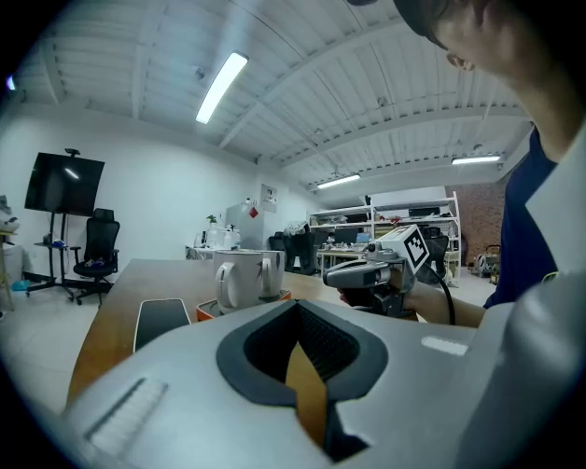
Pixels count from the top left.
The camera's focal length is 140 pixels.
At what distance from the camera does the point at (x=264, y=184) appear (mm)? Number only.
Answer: 3208
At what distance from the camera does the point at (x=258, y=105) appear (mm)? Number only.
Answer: 1568
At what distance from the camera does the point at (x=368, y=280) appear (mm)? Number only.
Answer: 185
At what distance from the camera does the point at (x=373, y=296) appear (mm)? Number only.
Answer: 216
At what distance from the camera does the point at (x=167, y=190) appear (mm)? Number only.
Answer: 1816
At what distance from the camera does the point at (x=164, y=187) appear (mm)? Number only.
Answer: 1775
